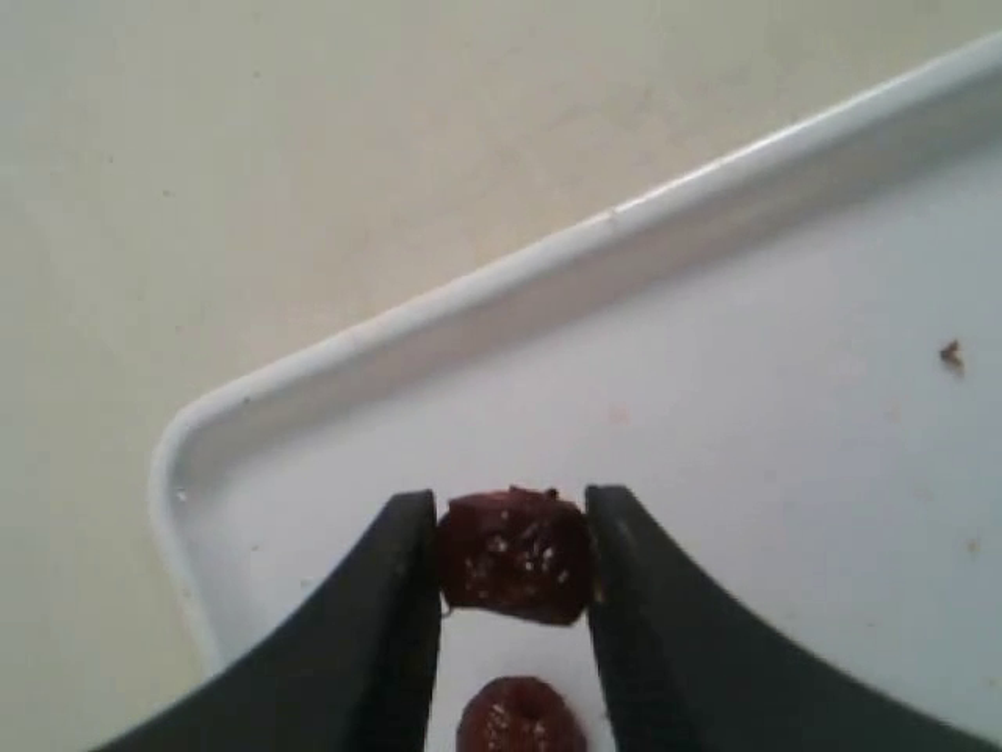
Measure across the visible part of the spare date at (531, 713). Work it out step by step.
Actual span ≈ 2.6 cm
Opposite edges: (462, 713), (573, 713)
Span in the image = 573 - 462 = 111 px
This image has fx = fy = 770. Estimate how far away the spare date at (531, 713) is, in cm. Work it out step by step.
Depth = focal length × actual span / span in the image = 770 × 2.6 / 111 = 18.0 cm
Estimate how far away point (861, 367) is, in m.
0.161
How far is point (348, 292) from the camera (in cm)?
19.8
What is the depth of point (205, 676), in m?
0.213
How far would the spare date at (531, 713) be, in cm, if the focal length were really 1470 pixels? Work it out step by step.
Depth = focal length × actual span / span in the image = 1470 × 2.6 / 111 = 34.4 cm
